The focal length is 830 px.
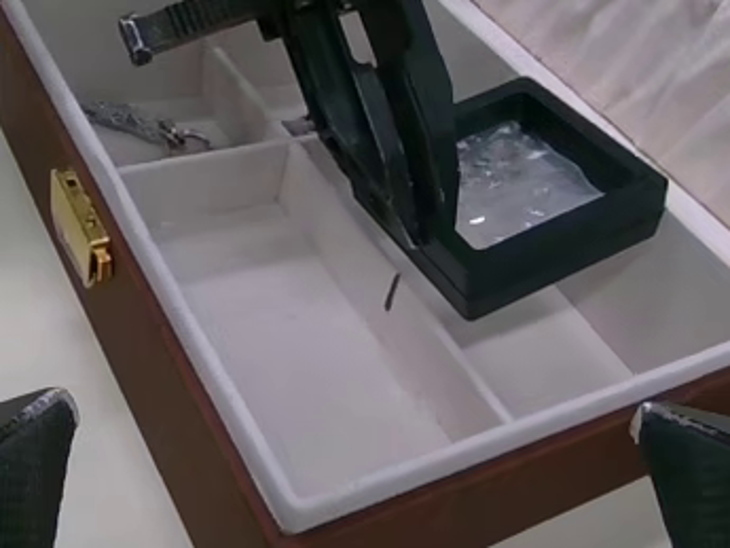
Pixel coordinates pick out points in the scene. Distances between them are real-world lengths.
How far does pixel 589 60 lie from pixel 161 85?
0.161 meters

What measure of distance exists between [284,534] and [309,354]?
0.097 meters

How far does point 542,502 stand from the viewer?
22.5 centimetres

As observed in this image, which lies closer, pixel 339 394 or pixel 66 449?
pixel 66 449

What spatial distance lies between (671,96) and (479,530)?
0.169m

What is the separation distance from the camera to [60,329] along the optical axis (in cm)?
25.1

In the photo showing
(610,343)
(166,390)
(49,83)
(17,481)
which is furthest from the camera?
(610,343)

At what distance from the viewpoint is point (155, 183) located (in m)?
0.271

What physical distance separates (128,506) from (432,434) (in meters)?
0.091

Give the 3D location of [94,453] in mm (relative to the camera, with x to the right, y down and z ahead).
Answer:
(-76, 50, 223)

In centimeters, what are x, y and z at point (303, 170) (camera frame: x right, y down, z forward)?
(-2.2, -3.5, 29.5)

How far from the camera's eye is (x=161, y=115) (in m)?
0.324

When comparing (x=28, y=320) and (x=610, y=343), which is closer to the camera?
(x=28, y=320)

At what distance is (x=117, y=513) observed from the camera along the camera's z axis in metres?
0.212

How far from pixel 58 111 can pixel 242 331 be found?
0.086 m

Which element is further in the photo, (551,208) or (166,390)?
(551,208)

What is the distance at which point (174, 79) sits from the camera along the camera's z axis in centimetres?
32.6

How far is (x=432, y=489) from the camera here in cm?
17.8

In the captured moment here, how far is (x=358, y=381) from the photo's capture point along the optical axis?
0.255m

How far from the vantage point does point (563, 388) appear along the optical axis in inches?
10.87

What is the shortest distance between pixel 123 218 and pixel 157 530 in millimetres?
83

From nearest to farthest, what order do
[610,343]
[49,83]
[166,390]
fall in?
[166,390] < [49,83] < [610,343]

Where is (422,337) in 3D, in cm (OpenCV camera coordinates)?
(1.7, 2.0, 25.4)
